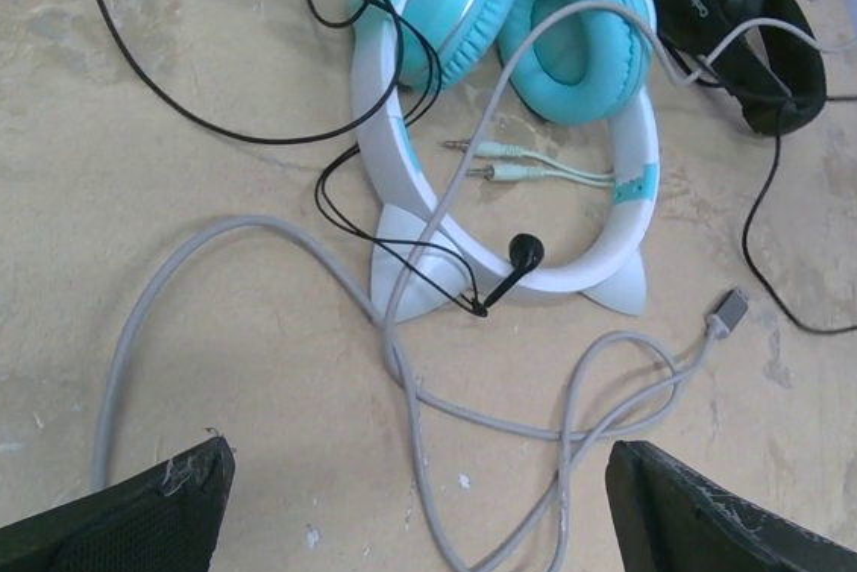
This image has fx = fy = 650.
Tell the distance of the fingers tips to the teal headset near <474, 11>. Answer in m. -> Approximately 0.198 m.
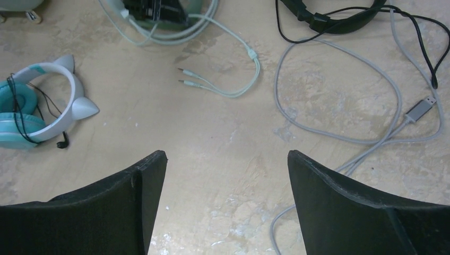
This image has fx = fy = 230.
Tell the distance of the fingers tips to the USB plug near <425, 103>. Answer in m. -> Approximately 0.343 m.
